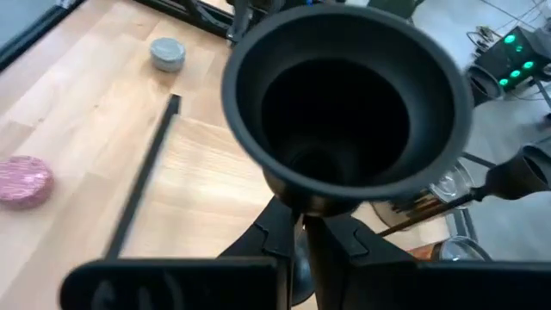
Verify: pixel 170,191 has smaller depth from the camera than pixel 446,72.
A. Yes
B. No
B
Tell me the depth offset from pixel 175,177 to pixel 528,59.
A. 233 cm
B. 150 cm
A
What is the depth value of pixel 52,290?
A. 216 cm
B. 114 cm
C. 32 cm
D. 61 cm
C
